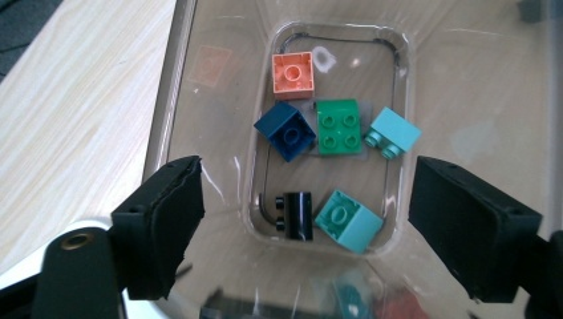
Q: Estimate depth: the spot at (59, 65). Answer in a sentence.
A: The distance from the camera to the spot at (59, 65) comes out to 28.3 cm.
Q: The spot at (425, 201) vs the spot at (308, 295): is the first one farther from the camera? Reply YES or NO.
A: NO
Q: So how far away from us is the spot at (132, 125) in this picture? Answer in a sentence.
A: The depth at the spot at (132, 125) is 26.7 cm.
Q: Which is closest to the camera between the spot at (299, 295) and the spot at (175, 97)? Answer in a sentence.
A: Comparing the spot at (299, 295) with the spot at (175, 97), the nearer to the camera is the spot at (175, 97).
